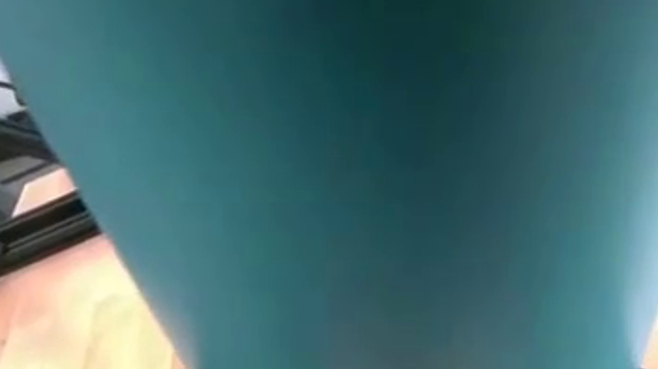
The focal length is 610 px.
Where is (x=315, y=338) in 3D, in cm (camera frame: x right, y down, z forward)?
(-0.1, 1.2, 4.5)

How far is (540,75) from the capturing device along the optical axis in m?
0.034

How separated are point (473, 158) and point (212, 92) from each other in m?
0.016

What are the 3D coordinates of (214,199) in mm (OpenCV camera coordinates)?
(-7, 1, 40)

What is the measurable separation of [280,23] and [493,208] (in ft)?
0.056

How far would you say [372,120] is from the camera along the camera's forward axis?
0.114 feet

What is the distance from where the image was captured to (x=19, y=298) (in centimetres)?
58.3

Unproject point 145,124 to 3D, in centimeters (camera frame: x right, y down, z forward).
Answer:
(-1.1, -0.4, 3.8)

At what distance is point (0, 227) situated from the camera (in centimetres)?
65.2

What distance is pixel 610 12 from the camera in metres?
0.033

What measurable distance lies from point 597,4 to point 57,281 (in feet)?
2.036

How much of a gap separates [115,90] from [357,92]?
15 mm

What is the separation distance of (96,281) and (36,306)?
61 mm

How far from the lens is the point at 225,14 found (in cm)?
3.3

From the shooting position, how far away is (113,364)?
0.460 meters

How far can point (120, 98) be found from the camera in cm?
3.8

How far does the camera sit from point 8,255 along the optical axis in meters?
0.621
